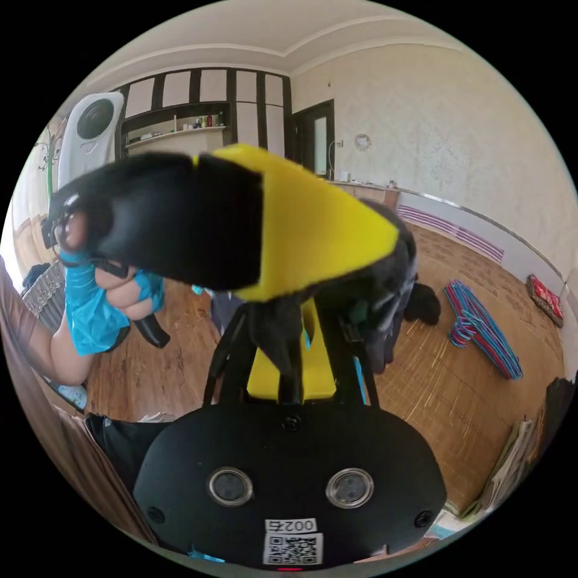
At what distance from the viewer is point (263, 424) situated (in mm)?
43

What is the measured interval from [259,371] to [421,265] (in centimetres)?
113.5

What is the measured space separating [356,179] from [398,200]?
0.811 m

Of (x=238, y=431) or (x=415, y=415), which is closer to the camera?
(x=238, y=431)

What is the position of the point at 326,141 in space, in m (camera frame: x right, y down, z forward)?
(0.641, -2.740, 2.334)

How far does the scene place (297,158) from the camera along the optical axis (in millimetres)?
2963

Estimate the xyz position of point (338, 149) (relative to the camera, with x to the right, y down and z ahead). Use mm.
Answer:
(819, -2423, 2232)

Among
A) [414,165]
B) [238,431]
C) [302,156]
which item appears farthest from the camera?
[302,156]

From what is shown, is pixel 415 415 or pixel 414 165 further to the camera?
pixel 414 165

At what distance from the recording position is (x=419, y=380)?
1.030ft

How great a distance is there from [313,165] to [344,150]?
0.809m

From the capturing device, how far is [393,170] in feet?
5.621

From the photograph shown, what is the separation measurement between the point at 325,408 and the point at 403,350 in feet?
1.564

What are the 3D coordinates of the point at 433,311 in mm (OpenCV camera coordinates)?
(490, 72, 452)

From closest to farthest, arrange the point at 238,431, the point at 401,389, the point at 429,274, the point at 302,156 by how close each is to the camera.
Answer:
the point at 238,431 < the point at 401,389 < the point at 429,274 < the point at 302,156

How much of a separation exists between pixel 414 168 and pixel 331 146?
1.571 metres

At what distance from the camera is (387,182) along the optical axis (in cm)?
187.4

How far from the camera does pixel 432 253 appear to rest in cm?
101.9

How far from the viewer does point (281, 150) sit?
290.8cm

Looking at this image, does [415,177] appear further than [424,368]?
Yes

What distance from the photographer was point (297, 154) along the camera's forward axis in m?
2.911

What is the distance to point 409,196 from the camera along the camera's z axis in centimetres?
170.1

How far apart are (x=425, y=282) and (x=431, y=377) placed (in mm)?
542
